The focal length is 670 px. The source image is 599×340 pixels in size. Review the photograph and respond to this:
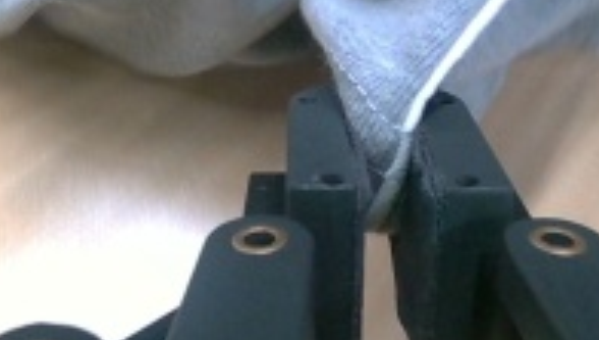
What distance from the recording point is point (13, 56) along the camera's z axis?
19.1 cm

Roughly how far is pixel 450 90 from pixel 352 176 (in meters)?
0.029

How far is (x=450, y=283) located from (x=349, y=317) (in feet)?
0.047

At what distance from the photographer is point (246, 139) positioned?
18.7 centimetres

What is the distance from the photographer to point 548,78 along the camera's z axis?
0.685ft

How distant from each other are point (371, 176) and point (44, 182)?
0.107 meters

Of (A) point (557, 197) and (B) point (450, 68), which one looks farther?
(A) point (557, 197)

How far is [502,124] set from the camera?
199 mm

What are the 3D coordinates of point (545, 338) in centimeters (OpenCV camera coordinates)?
(2.4, 1.7, 6.5)

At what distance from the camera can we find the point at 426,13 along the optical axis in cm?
10.7

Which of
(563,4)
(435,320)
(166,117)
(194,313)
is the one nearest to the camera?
(194,313)

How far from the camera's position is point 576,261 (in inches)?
2.82

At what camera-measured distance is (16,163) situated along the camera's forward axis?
0.581 feet

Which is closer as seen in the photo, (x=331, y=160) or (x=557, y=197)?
(x=331, y=160)

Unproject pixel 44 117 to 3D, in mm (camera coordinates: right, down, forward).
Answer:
(-70, -14, 184)

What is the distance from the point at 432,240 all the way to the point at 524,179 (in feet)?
0.390

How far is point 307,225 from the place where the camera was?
0.085 m

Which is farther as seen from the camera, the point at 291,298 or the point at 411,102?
the point at 411,102

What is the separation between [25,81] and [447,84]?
13.0 centimetres

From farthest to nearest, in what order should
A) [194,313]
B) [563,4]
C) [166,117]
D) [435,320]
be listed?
[166,117] > [563,4] > [435,320] > [194,313]

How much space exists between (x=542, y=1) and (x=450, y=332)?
61mm

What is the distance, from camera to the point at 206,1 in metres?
0.135

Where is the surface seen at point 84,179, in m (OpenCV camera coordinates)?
(-0.056, 0.002, 0.177)
